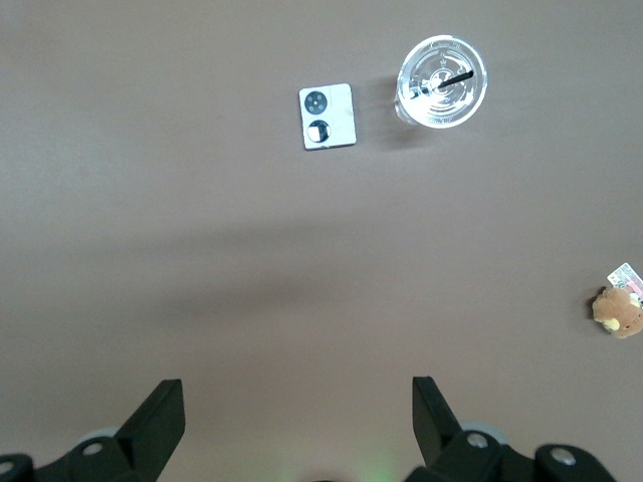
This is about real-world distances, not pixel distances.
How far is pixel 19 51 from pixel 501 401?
923mm

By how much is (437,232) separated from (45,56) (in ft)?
2.083

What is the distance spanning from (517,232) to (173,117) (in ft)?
1.797

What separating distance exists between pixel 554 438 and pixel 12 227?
95.6cm

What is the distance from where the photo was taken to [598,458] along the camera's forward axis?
660 mm

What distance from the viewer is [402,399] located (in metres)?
0.649

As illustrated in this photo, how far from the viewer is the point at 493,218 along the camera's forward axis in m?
0.590

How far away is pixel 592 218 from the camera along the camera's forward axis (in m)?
0.585

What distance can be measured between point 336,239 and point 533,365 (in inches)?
15.20

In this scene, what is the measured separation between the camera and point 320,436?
665 mm

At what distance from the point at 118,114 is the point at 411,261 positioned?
49.5 cm

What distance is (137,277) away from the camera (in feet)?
2.036

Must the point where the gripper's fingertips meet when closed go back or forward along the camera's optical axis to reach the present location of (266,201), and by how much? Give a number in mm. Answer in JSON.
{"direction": "forward", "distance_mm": 430}

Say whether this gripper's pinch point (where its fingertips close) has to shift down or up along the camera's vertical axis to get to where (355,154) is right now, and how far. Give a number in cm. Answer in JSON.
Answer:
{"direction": "up", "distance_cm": 19.1}

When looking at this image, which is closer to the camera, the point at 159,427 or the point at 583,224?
the point at 159,427

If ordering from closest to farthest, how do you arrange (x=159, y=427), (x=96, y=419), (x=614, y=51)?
(x=159, y=427) < (x=614, y=51) < (x=96, y=419)

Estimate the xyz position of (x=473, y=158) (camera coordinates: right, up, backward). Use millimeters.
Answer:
(222, 125, -574)

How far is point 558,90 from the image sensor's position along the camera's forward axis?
553 mm

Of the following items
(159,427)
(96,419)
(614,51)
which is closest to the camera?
(159,427)

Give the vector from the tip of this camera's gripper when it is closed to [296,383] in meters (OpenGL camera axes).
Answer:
(-0.034, -0.175, -0.485)

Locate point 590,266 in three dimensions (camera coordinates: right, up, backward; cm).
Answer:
(41.4, -3.7, -59.9)

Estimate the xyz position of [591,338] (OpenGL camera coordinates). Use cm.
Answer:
(43.1, -15.5, -62.1)

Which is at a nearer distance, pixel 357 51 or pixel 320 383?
pixel 357 51

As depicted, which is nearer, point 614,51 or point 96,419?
point 614,51

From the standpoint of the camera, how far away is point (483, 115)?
56.2cm

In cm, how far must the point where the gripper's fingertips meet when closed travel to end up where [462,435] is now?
7.5

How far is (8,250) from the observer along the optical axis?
2.025ft
